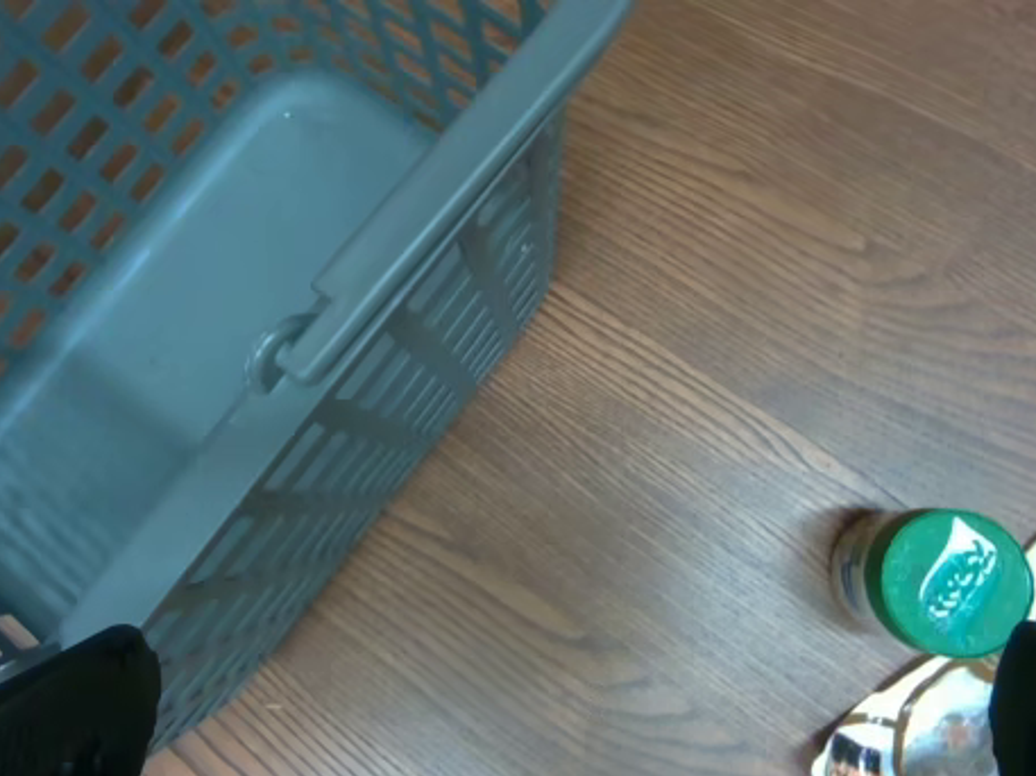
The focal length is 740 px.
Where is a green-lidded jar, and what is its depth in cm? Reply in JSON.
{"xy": [928, 566], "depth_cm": 32.3}
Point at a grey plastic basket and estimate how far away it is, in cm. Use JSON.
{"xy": [189, 223], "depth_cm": 44.3}
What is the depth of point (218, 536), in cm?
18.2
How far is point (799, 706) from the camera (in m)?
0.40
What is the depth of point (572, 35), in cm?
21.1
